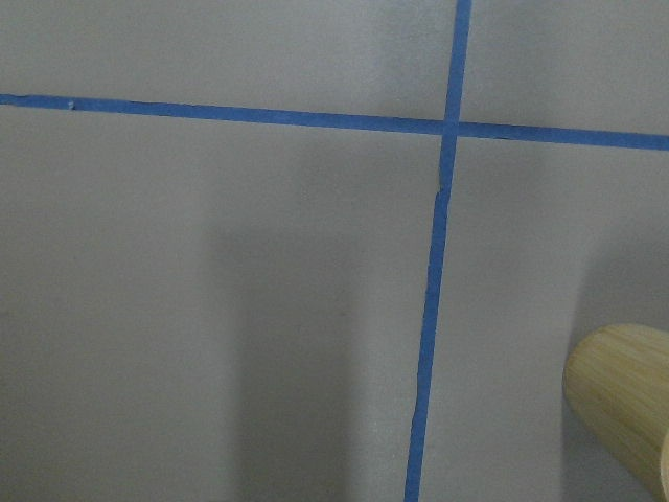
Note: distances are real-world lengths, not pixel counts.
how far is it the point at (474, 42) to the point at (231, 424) 12.9in.
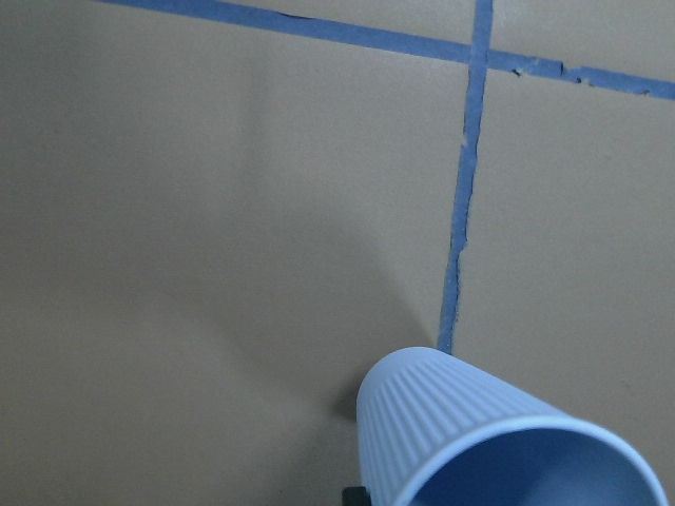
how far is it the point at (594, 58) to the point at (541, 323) 5.7in.
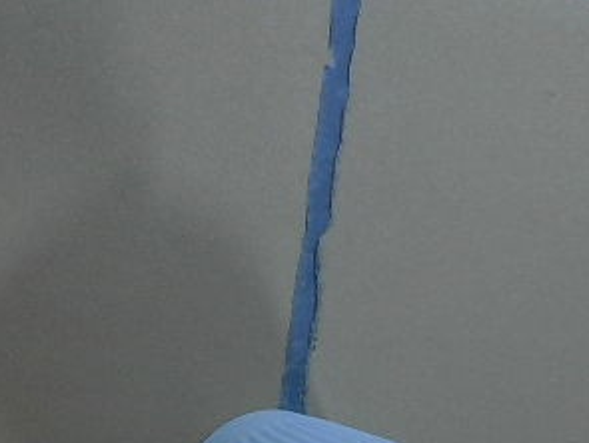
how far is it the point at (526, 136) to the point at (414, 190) 1.8in.
